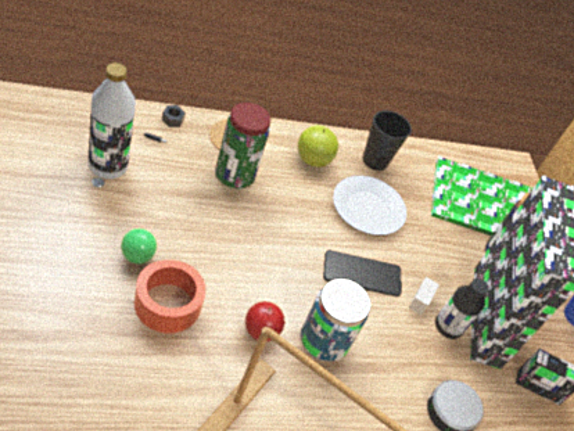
> From the camera, how far is the jar located at (243,146) in m? Digits only.
1.262
> What's the range from the camera to the point at (487,185) in m? Digits only.
1.511
> Depth estimate for the bottle located at (462,309), please. Measure in m. Digits only.
1.187
